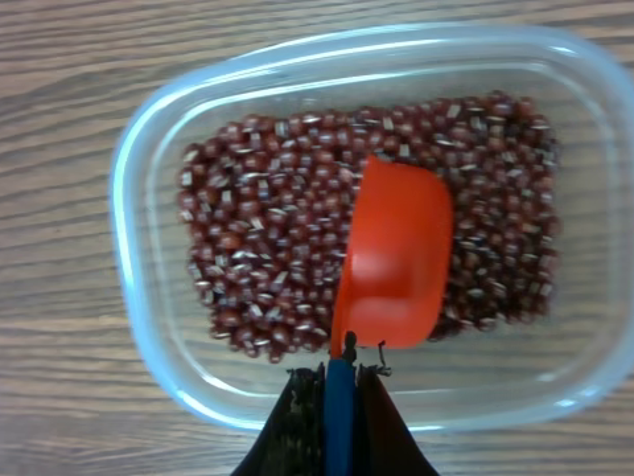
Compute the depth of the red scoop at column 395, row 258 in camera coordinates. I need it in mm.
119 mm.

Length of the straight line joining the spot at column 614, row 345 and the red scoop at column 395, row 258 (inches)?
5.5 in.

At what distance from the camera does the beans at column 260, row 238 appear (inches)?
6.3 in.

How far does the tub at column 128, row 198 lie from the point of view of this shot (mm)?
134 mm.

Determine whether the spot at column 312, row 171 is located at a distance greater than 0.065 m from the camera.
Yep.

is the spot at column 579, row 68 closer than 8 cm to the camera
Nope.

